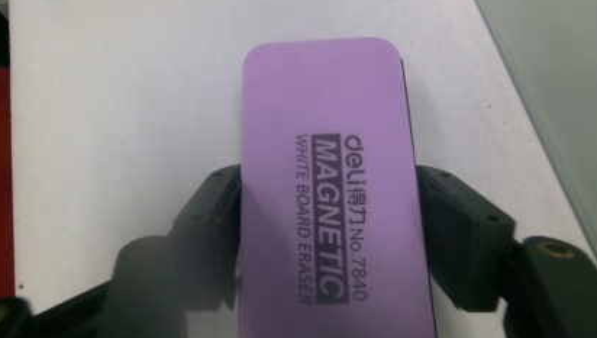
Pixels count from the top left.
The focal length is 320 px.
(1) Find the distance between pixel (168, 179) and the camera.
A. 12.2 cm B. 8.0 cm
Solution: A
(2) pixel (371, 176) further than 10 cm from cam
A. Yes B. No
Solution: B
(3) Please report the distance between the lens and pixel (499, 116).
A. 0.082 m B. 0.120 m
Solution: B
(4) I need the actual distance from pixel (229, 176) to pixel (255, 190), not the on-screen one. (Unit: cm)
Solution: 1.1 cm
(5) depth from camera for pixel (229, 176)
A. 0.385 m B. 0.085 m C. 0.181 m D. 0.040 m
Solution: B
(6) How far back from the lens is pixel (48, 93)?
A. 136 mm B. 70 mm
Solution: A
